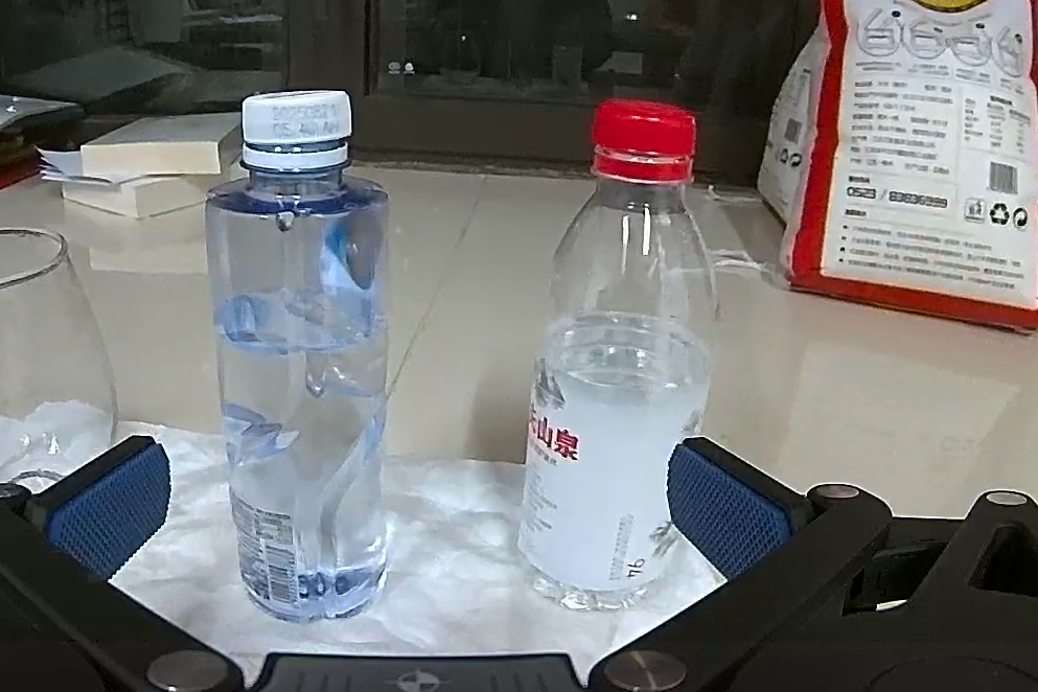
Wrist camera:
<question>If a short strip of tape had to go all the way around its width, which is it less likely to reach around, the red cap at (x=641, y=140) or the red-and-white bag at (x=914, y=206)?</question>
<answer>the red-and-white bag</answer>
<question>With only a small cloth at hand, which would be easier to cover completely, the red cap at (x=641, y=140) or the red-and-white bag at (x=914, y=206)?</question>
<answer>the red cap</answer>
